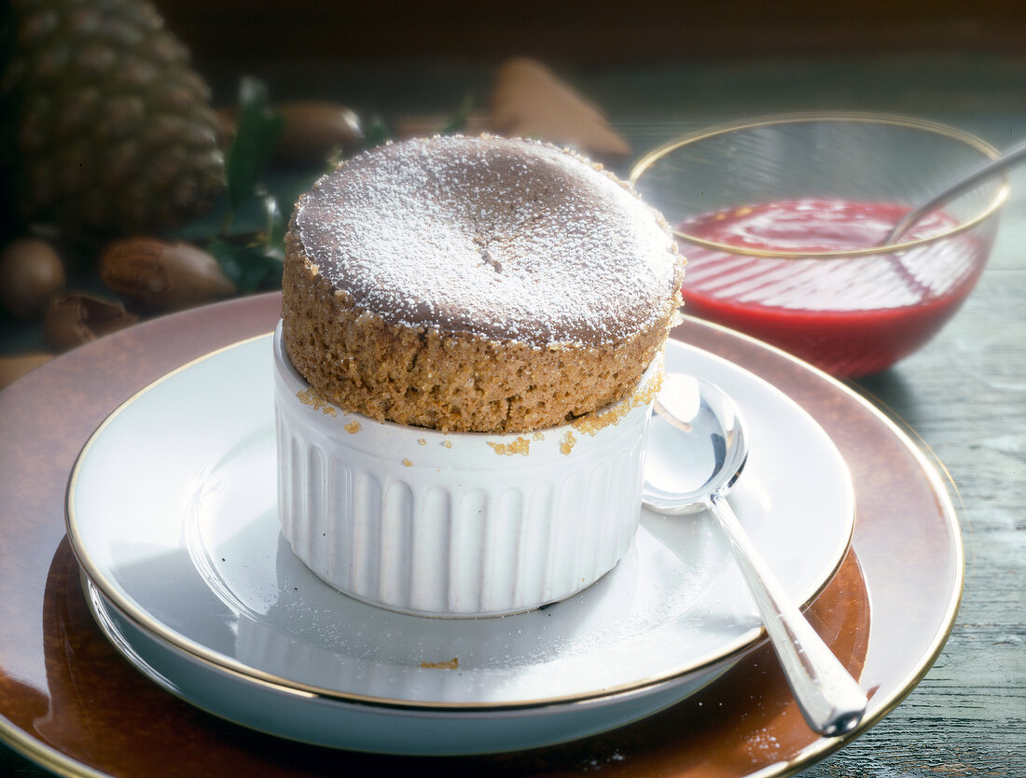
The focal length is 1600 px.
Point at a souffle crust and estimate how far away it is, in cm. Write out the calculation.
Position in the image: (476, 284)
Endpoints: (285, 284), (679, 287)
Apparent size = sqrt((679 - 285)^2 + (287 - 284)^2) = 394 px
True size: about 8.2 cm
Depth = focal length * true size / apparent size = 1600 * 8.2 / 394 = 33.3 cm
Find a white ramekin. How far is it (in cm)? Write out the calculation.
Position in the image: (455, 504)
Endpoints: (280, 494), (637, 510)
Apparent size = sqrt((637 - 280)^2 + (510 - 494)^2) = 357 px
True size: about 7.6 cm
Depth = focal length * true size / apparent size = 1600 * 7.6 / 357 = 34.1 cm
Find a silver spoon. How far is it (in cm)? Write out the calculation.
Position in the image: (700, 484)
Endpoints: (664, 382), (842, 734)
Apparent size = sqrt((842 - 664)^2 + (734 - 382)^2) = 394 px
True size: about 9.4 cm
Depth = focal length * true size / apparent size = 1600 * 9.4 / 394 = 38.2 cm
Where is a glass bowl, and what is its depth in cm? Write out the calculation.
Position in the image: (824, 230)
Endpoints: (643, 196), (987, 252)
Apparent size = sqrt((987 - 643)^2 + (252 - 196)^2) = 349 px
True size: about 11.3 cm
Depth = focal length * true size / apparent size = 1600 * 11.3 / 349 = 51.8 cm
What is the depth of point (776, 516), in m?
0.367
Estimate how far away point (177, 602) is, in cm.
33.2
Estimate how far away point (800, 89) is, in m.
0.720
